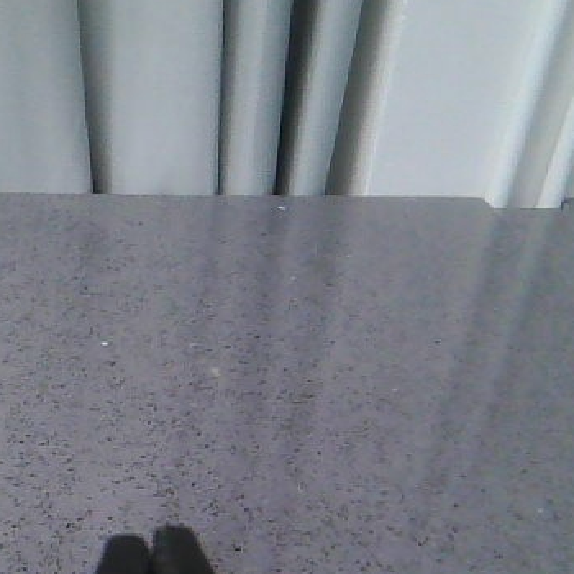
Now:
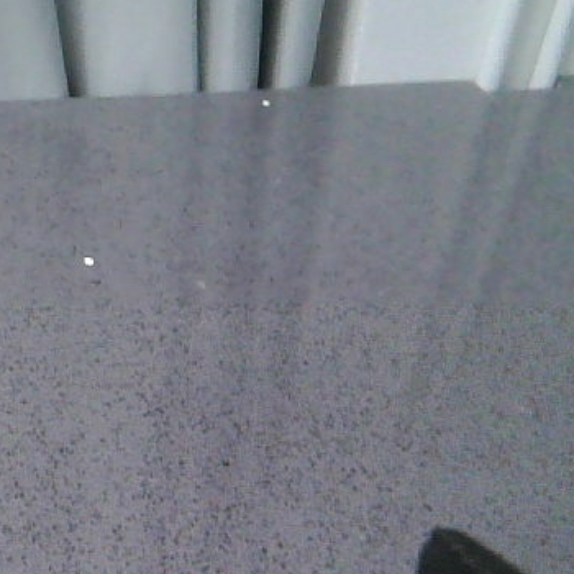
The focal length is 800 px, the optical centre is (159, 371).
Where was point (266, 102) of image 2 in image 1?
[282, 207]
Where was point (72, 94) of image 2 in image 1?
[96, 190]
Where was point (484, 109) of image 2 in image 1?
[494, 224]
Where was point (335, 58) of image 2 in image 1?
[349, 170]
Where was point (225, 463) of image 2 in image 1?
[236, 548]
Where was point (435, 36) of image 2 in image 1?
[446, 156]
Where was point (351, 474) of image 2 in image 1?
[366, 567]
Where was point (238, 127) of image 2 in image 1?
[255, 227]
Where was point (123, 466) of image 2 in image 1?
hidden
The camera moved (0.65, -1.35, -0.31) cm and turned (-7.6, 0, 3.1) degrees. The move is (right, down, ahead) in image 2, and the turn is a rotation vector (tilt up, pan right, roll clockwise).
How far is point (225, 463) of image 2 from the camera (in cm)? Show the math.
Match in image 1: (236, 548)
Lens distortion: small
With the camera's turn undone = (236, 548) rotated by (7.6, 0, -3.1) degrees = (241, 435)
Parallax in y = 435 - 463 = -28 px
Pixels from centre = 435 - 371 = 64 px
Depth = (focal length * move down - pixels from centre * move ahead) / parallax = (800 * (-1.35) - 64 * (-0.31)) / (-28) = (-1080 - (-19.84)) / (-28) = -1060.16 / (-28) = 37.9 cm
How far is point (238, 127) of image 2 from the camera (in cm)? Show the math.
Match in image 1: (255, 227)
Lens distortion: small
With the camera's turn undone = (255, 227) rotated by (7.6, 0, -3.1) degrees = (247, 109)
Parallax in y = 109 - 127 = -18 px
Pixels from centre = 109 - 371 = -262 px
Depth = (focal length * move down - pixels from centre * move ahead) / parallax = (800 * (-1.35) - (-262) * (-0.31)) / (-18) = (-1080 - 81.22) / (-18) = -1161.22 / (-18) = 64.5 cm
